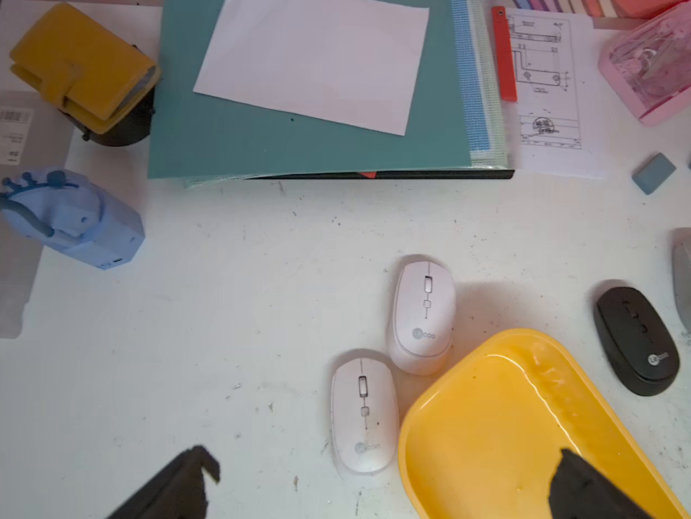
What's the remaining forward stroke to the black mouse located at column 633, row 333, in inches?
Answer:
Still 8.9 in.
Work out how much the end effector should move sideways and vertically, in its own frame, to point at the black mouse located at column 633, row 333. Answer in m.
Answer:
Move the gripper 0.247 m right and 0.126 m down.
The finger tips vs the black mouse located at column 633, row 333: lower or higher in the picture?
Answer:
In the picture, the finger tips appear lower than the black mouse located at column 633, row 333.
